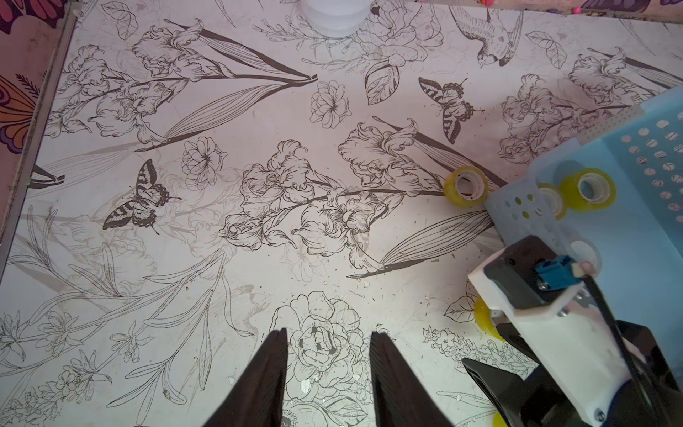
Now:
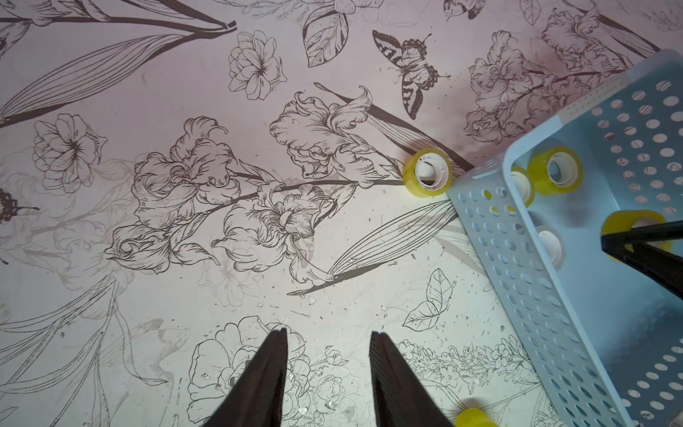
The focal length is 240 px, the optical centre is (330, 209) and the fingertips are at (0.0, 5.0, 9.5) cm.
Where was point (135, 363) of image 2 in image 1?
[232, 317]
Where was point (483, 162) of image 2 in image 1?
[516, 179]
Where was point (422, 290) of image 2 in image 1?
[462, 286]
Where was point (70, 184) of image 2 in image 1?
[201, 183]
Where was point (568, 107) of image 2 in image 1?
[586, 132]
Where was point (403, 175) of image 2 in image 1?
[444, 188]
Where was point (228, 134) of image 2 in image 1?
[308, 152]
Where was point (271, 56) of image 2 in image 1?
[341, 98]
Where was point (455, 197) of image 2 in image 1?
[490, 208]
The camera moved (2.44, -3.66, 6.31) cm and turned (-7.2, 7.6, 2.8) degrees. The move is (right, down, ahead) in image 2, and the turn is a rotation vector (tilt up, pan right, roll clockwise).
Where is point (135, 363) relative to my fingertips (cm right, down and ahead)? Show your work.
In image 1: (232, 317)
Lens distortion: small
With the camera's turn undone = (232, 317) rotated by (7.2, -7.6, -2.8) degrees = (203, 293)
Parallax in y = 293 - 363 = -70 px
Pixels from centre = 293 - 209 = 84 px
Depth = (focal length * move down - pixels from centre * move ahead) / parallax = (240 * (-3.66) - 84 * 6.31) / (-70) = (-878.4 - 530.04) / (-70) = -1408.44 / (-70) = 20.1 cm
Right of the camera: about -16.3 cm
Down from the camera: about 12.2 cm
Offset = (right, down, depth) - fingertips = (-16.3, 12.2, 20.1) - (0.0, 5.0, 9.5) = (-16.3, 7.2, 10.6) cm
Would the fingertips close on that exact spot? no
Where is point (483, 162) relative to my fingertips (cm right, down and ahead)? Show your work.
In image 1: (516, 179)
Lens distortion: small
With the camera's turn undone = (516, 179) rotated by (7.2, -7.6, -2.8) degrees = (471, 144)
Parallax in y = 144 - 162 = -18 px
Pixels from centre = 144 - 209 = -65 px
Depth = (focal length * move down - pixels from centre * move ahead) / parallax = (240 * (-3.66) - (-65) * 6.31) / (-18) = (-878.4 - (-410.15)) / (-18) = -468.25 / (-18) = 26.0 cm
Right of the camera: about 16.7 cm
Down from the camera: about -4.8 cm
Offset = (right, down, depth) - fingertips = (16.7, -4.8, 26.0) - (0.0, 5.0, 9.5) = (16.7, -9.8, 16.5) cm
Would the fingertips close on that exact spot? no
